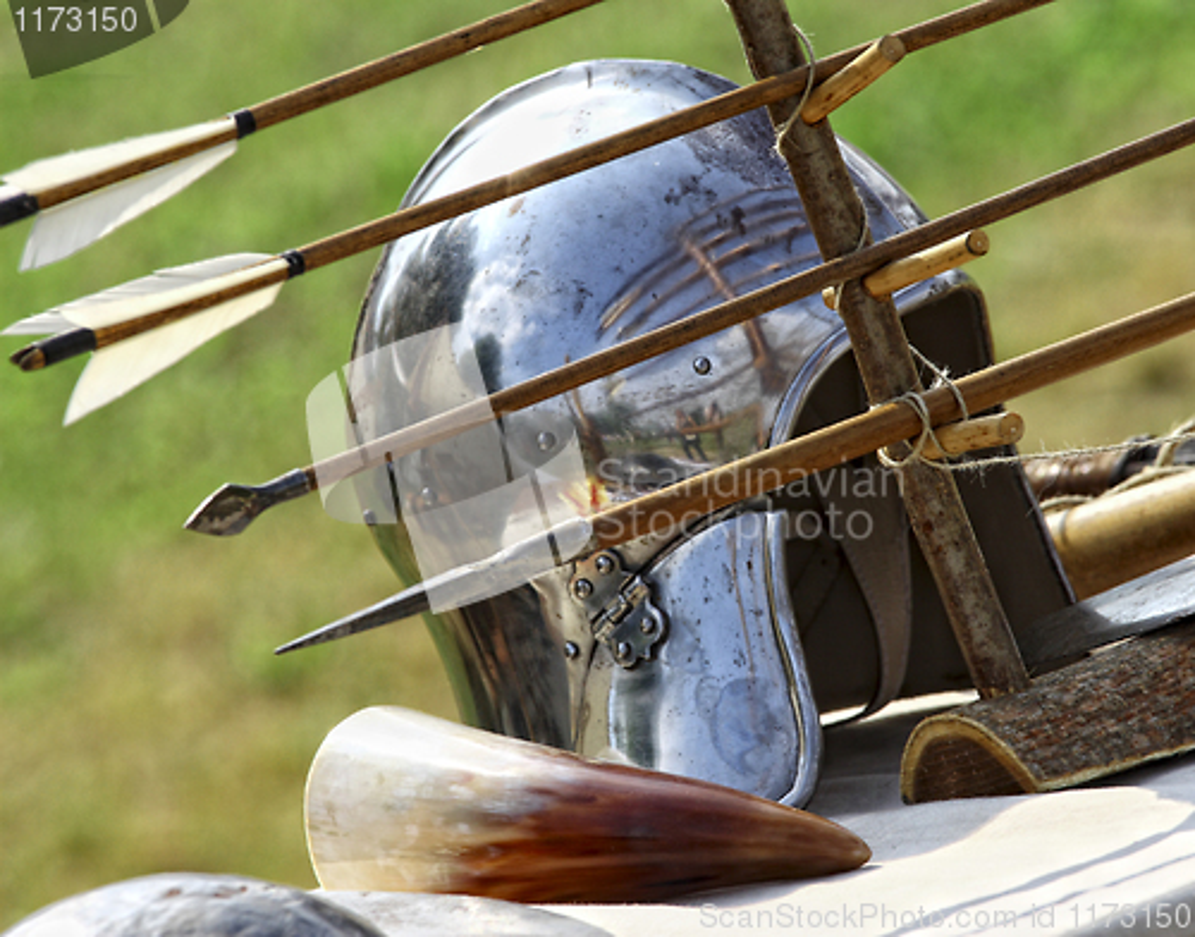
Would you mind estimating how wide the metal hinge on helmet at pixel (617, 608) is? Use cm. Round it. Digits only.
3
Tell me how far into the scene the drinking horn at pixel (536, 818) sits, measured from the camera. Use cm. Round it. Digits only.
72
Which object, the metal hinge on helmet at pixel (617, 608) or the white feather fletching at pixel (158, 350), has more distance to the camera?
metal hinge on helmet
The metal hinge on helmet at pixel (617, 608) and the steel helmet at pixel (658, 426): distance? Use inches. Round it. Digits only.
3
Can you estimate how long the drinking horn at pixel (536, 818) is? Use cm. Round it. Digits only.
20
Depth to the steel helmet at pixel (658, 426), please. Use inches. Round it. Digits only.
36
